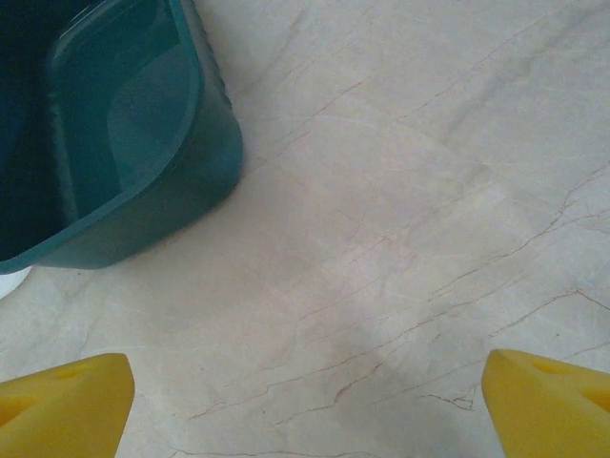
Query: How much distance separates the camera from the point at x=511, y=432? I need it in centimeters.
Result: About 8.2 centimeters.
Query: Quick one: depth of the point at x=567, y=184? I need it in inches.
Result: About 6.3 inches.
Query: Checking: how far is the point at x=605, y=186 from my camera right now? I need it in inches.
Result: About 6.1 inches.
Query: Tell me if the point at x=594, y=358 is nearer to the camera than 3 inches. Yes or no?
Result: No.
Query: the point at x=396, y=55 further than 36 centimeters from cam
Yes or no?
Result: No.
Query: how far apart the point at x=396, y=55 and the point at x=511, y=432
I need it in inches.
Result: About 7.3 inches.
